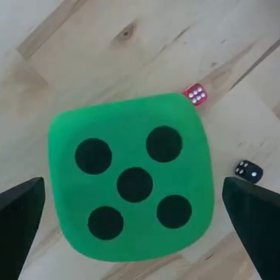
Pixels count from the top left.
What's the depth of the bright green die at pixel column 130, row 179 in this frame? [inches] about 4.6 inches
